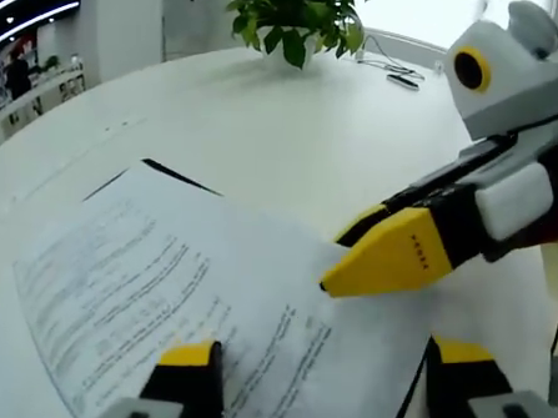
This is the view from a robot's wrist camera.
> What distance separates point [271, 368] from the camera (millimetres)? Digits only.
112
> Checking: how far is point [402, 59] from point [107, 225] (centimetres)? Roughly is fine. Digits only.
227
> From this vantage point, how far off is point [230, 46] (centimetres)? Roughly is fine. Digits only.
243
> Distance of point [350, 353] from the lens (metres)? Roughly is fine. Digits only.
0.12
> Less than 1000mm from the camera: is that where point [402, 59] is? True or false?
false
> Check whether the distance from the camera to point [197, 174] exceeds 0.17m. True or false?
true
